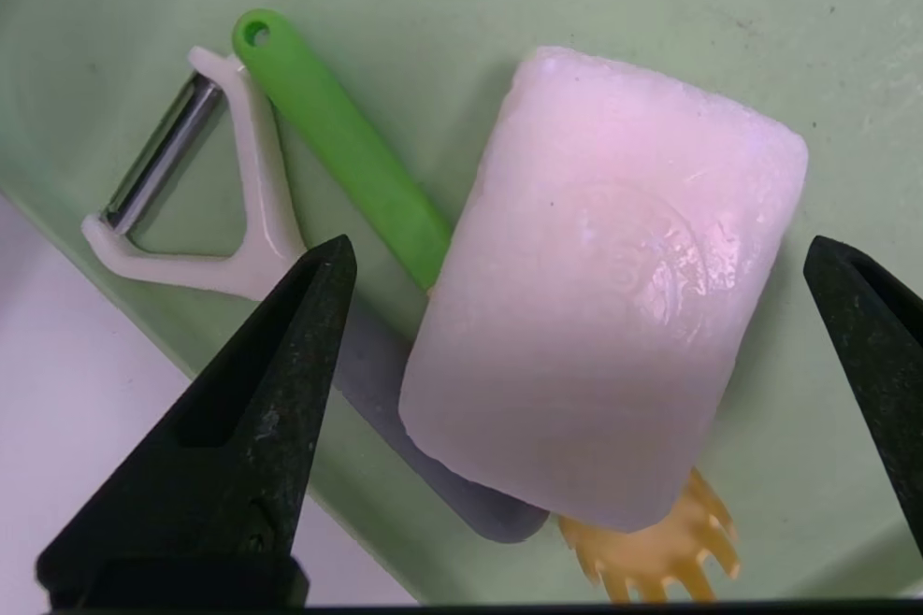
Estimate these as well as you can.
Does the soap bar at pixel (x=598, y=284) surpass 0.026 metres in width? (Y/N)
Y

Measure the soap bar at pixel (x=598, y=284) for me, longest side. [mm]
84 millimetres

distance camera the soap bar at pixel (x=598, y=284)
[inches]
4.2 inches

